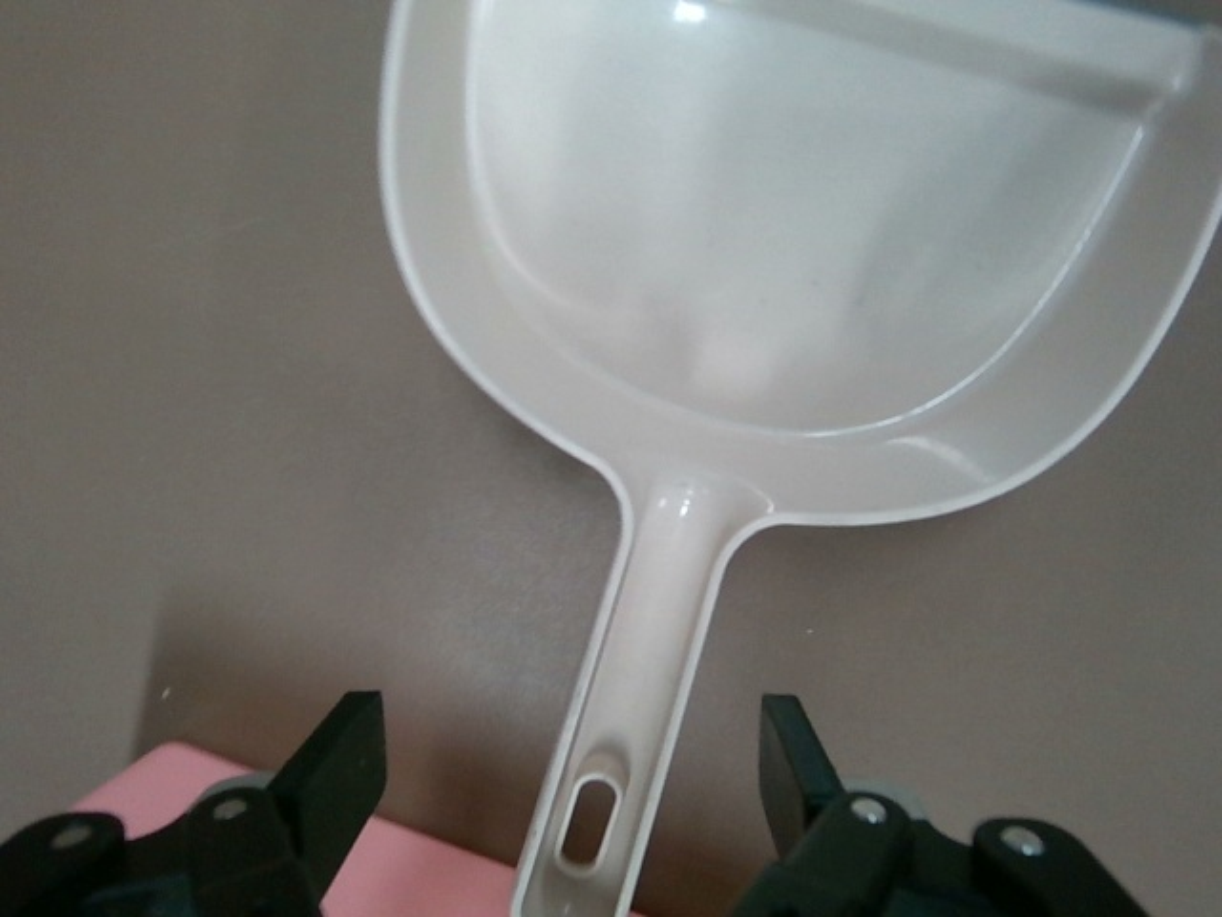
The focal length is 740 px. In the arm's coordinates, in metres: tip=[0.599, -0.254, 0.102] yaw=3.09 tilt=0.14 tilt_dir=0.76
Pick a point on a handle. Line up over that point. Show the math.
Handle: at (669, 610)
Spot straight below the gripper: (595, 658)
Gap right in the image ≈ 0.020 m
Gap up in the image ≈ 0.014 m
Image right, in the arm's axes = (cos(yaw), sin(yaw)) = (cos(3.09), sin(3.09)) = (-0.999, 0.052)
Image up, in the arm's axes = (-sin(yaw), cos(yaw)) = (-0.052, -0.999)
Move = gap right × image right + gap up × image up = 0.020 × (-0.999, 0.052) + 0.014 × (-0.052, -0.999) = (-0.021, -0.013) m
Goal = tip + move = (0.599, -0.254) + (-0.021, -0.013) = (0.578, -0.267) m
Distance to move = √((-0.021)² + (-0.013)²) = 0.025 m
Lined up to begin with (within 0.02 m)? 0.025 ≥ 0.02, so no
